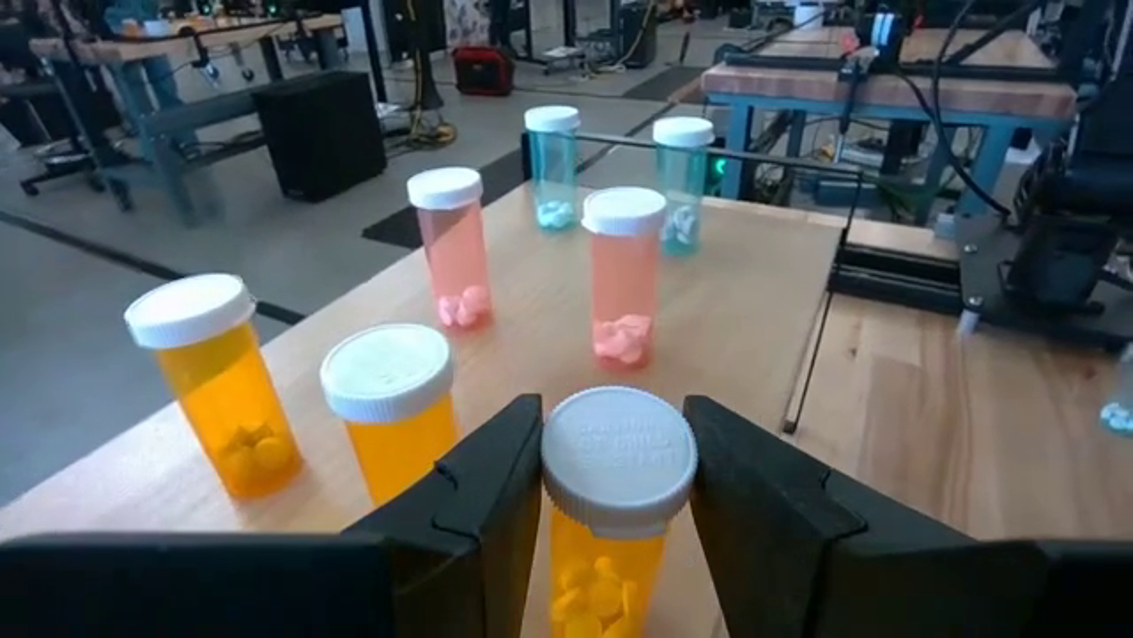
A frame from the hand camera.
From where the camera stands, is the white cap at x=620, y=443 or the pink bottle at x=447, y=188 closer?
the white cap
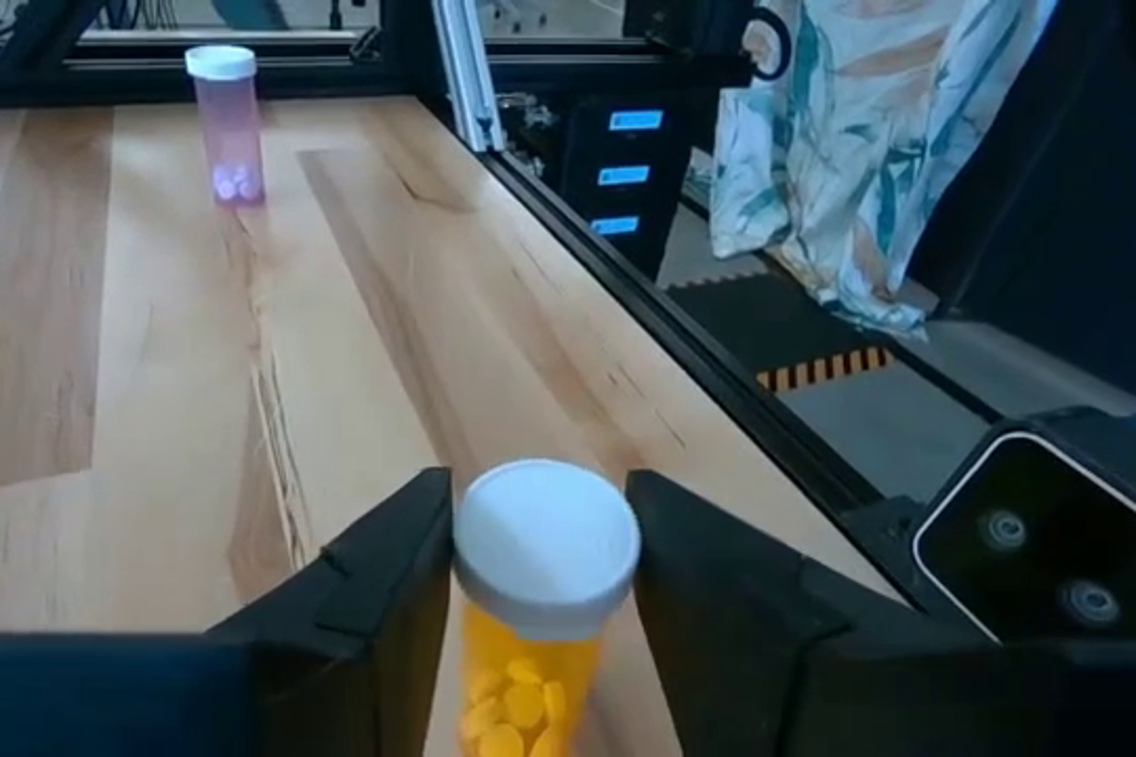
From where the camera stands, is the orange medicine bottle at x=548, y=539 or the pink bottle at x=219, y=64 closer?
the orange medicine bottle
